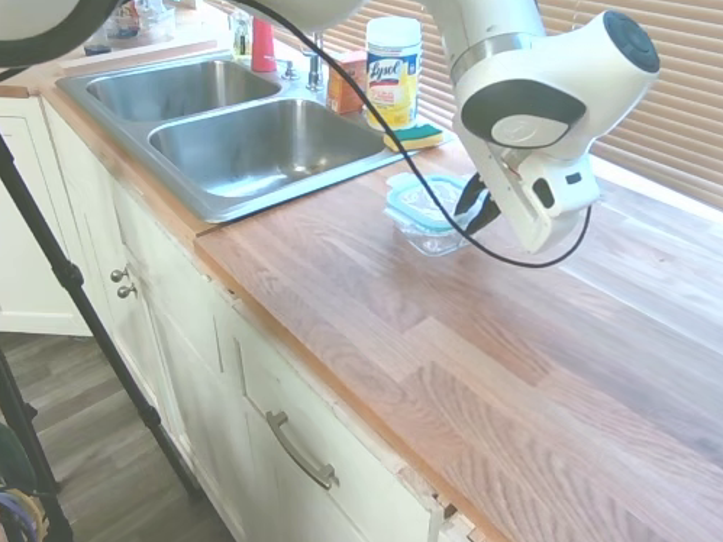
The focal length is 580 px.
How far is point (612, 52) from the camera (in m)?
0.47
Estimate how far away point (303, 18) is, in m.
0.36
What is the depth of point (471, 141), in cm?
69.7
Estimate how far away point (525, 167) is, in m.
0.59
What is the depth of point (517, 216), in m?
0.65
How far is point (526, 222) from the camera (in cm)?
63.9
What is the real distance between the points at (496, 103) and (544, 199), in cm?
15.2
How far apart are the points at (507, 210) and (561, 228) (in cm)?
7.7
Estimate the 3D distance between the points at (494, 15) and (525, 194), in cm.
21.3
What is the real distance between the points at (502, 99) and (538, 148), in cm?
7.4
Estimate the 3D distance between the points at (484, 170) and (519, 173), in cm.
8.8
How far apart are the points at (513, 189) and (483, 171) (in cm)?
5.4
